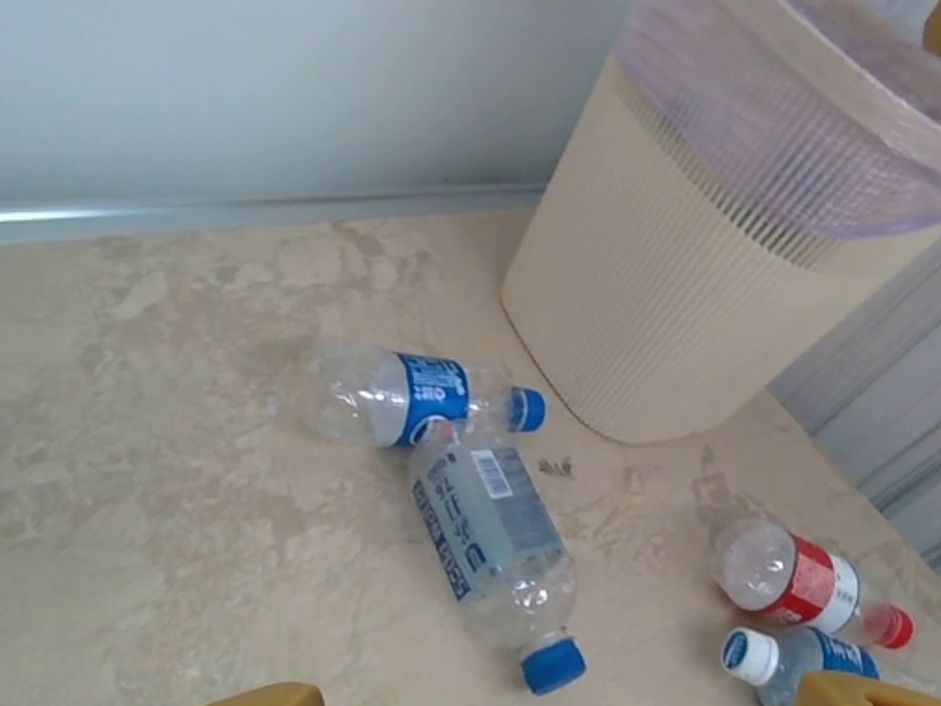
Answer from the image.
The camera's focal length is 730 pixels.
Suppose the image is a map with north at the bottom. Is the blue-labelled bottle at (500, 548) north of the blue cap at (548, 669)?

No

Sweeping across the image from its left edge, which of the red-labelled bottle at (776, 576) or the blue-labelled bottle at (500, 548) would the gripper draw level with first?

The blue-labelled bottle

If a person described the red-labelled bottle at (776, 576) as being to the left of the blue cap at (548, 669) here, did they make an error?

Yes

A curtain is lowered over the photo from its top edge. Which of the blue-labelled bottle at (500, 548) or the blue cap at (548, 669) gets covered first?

The blue-labelled bottle

